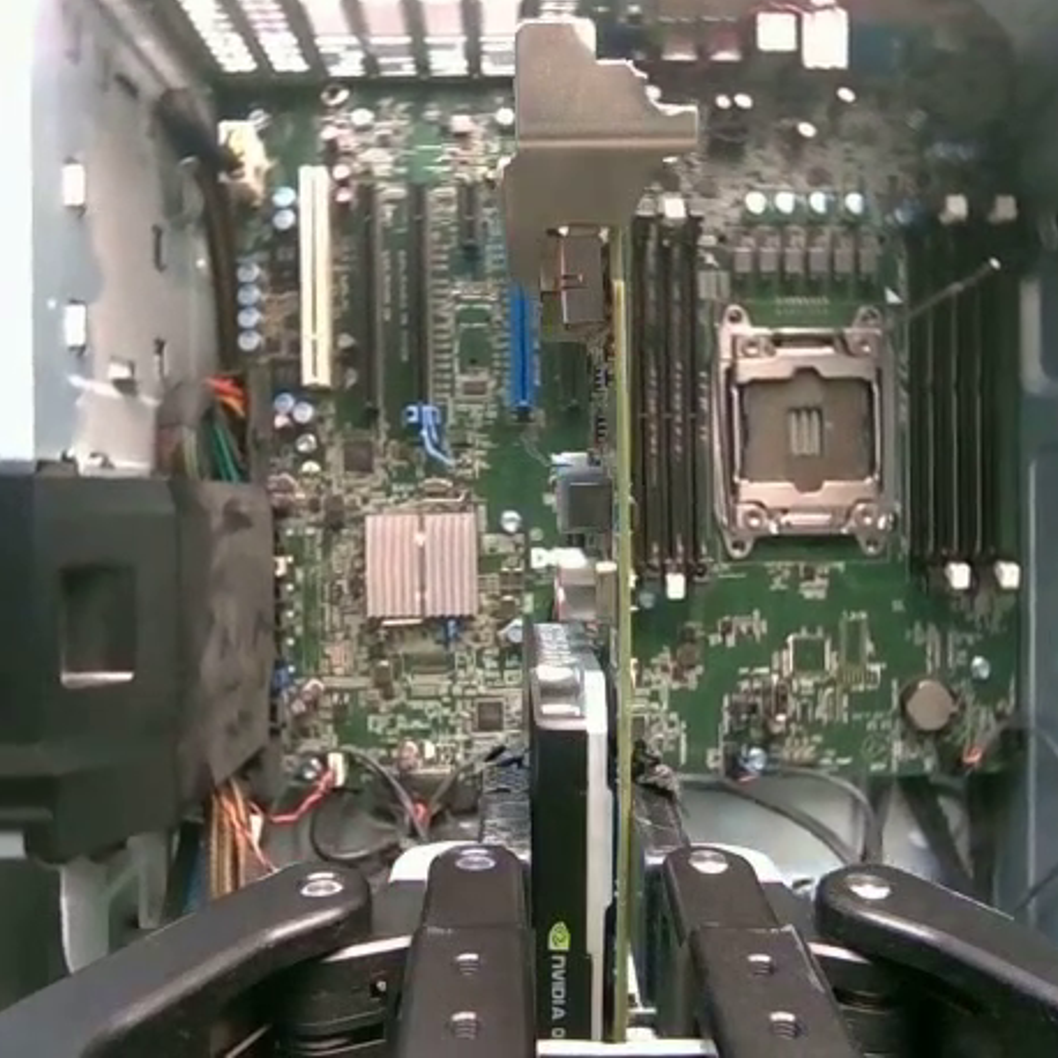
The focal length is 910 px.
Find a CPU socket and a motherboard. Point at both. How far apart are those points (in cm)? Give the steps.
CPU socket: pixel (802, 398), depth ≈ 37.2 cm
Motherboard: pixel (823, 289), depth ≈ 37.4 cm
Offset across the image ≈ 4.6 cm
Depth offset = 37.4 - 37.2 = 0.2 cm
Straight-line distance = √(offset across the image² + depth offset²) = √(4.6² + 0.2²) = 4.6 cm
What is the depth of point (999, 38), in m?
0.366
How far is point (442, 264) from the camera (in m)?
0.370
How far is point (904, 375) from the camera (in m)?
0.375
